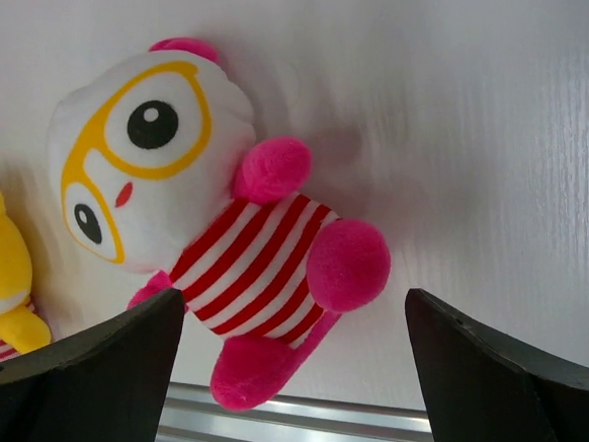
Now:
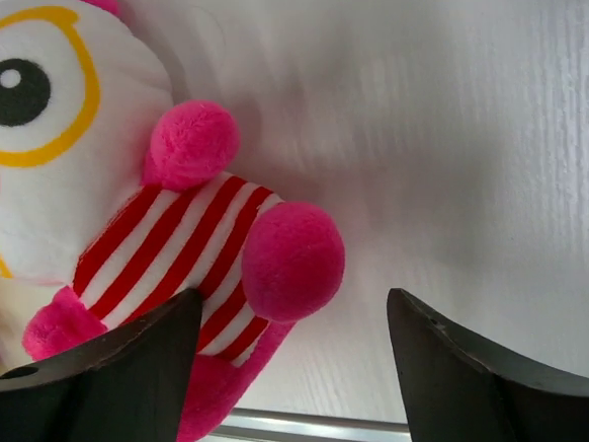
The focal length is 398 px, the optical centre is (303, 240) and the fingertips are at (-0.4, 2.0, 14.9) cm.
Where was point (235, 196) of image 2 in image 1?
[303, 211]
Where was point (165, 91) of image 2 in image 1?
[251, 125]
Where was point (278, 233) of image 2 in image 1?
[343, 242]
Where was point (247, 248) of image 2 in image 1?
[314, 252]
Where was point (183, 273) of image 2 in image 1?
[261, 269]
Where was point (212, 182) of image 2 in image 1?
[285, 199]
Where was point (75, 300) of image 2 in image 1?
[168, 284]
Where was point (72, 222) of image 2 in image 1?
[182, 223]
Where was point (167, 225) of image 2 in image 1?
[251, 230]
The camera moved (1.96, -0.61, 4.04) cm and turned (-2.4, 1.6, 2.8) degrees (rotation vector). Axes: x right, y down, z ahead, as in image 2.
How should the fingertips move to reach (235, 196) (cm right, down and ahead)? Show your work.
Same point in image 1: (303, 211)
Lens distortion: small
Without the rotation = (303, 211) rotated by (2.4, -1.6, -2.8) degrees = (290, 194)
Parallax in x = 290 − 235 = 55 px
Pixels from centre = 290 − 303 = -13 px
Depth = (focal length × move right − pixels from centre × move ahead) / parallax = (398 × 1.96 − (-13) × 4.04) / 55 = (780.08 − (-52.52)) / 55 = 832.6 / 55 = 15.1 cm
Right of the camera = (x − centre x) × depth / focal length = (235 − 303) × 15.1 / 398 = -2.6 cm
Down from the camera = (y − centre y) × depth / focal length = (196 − 240) × 15.1 / 398 = -1.7 cm
From the fingertips = (right, down, depth) − fingertips = (-2.6, -1.7, 15.1) − (-0.4, 2.0, 14.9) = (-2.2, -3.7, 0.2) cm
Between the fingers? no
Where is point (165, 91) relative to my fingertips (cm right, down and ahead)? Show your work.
Same point in image 1: (251, 125)
Lens distortion: small
Without the rotation = (251, 125) rotated by (2.4, -1.6, -2.8) degrees = (233, 109)
Parallax in x = 233 − 165 = 68 px
Pixels from centre = 233 − 303 = -70 px
Depth = (focal length × move right − pixels from centre × move ahead) / parallax = (398 × 1.96 − (-70) × 4.04) / 68 = (780.08 − (-282.8)) / 68 = 1062.88 / 68 = 15.6 cm
Right of the camera = (x − centre x) × depth / focal length = (165 − 303) × 15.6 / 398 = -5.4 cm
Down from the camera = (y − centre y) × depth / focal length = (91 − 240) × 15.6 / 398 = -5.8 cm
From the fingertips = (right, down, depth) − fingertips = (-5.4, -5.8, 15.6) − (-0.4, 2.0, 14.9) = (-5.0, -7.8, 0.7) cm
Between the fingers? no
